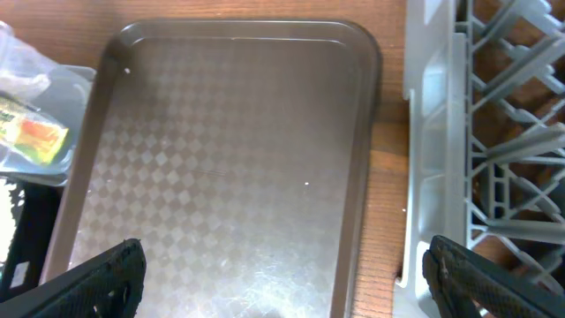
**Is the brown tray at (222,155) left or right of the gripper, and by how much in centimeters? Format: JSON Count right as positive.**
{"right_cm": -5.8}

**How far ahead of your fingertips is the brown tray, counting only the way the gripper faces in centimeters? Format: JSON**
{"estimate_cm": 18.8}

